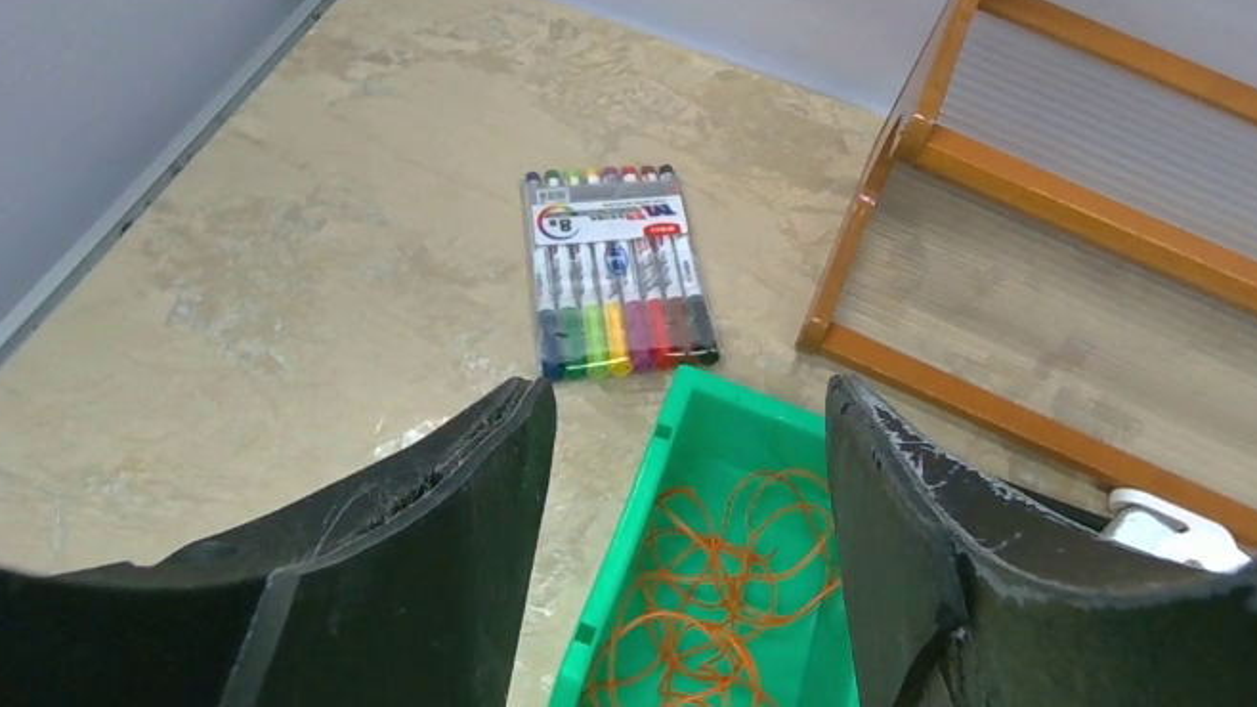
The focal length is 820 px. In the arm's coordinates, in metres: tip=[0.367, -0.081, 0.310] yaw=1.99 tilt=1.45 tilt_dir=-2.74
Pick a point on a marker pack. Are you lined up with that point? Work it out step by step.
Marker pack: at (619, 295)
Where the gripper would land, going straight down: (607, 633)
Offset right in the image ≈ -0.006 m
Offset up in the image ≈ 0.193 m
Image right, in the arm's axes = (cos(yaw), sin(yaw)) = (cos(1.99), sin(1.99)) = (-0.407, 0.913)
Image up, in the arm's axes = (-sin(yaw), cos(yaw)) = (-0.913, -0.407)
Move = offset right · image right + offset up · image up = -0.006 · (-0.407, 0.913) + 0.193 · (-0.913, -0.407) = (-0.174, -0.084) m
Target = tip + move = (0.367, -0.081) + (-0.174, -0.084) = (0.193, -0.165) m
Length of the move = √((-0.174)² + (-0.084)²) = 0.193 m
Lined up (within 0.02 m)? 0.193 ≥ 0.02, so no
